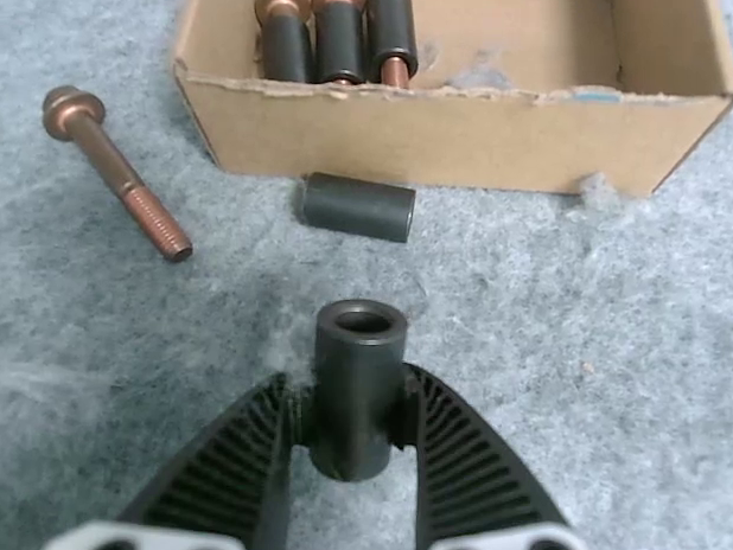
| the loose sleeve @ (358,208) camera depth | 16.6 cm |
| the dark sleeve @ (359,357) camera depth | 10.2 cm |
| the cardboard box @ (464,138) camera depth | 15.8 cm |
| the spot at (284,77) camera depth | 18.4 cm |
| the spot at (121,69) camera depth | 20.9 cm |
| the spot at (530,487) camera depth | 8.4 cm |
